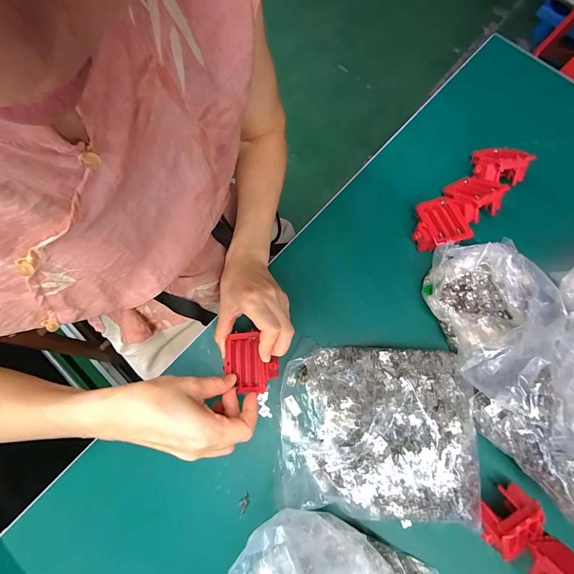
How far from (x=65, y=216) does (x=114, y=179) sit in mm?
45

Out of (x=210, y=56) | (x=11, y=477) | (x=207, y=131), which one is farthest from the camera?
(x=11, y=477)

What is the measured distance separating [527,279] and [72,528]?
0.591m

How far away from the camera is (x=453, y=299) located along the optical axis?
374 millimetres

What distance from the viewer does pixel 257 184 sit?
1.332 ft

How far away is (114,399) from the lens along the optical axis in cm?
25.5

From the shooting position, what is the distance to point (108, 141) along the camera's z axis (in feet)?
0.675

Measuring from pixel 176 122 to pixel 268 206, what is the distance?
171mm

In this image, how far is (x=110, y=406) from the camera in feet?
0.839

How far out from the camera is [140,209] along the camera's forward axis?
275 millimetres

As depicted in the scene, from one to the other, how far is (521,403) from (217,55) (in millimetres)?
429

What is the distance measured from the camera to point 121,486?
0.372m

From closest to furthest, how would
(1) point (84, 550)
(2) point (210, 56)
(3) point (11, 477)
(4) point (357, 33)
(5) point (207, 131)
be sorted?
(2) point (210, 56) < (5) point (207, 131) < (1) point (84, 550) < (3) point (11, 477) < (4) point (357, 33)

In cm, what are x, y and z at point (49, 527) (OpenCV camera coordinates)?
(-27.1, 27.4, 34.4)

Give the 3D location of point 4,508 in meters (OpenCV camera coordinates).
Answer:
(-0.371, 0.290, 0.396)

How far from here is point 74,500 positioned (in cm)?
35.8

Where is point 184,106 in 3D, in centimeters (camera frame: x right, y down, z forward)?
(-8.2, -14.4, 24.0)

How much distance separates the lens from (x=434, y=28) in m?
1.520

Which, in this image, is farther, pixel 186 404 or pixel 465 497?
pixel 465 497

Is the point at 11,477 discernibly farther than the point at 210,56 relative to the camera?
Yes

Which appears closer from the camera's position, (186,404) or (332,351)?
(186,404)

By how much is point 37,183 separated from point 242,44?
197mm

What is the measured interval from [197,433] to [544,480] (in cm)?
34.0
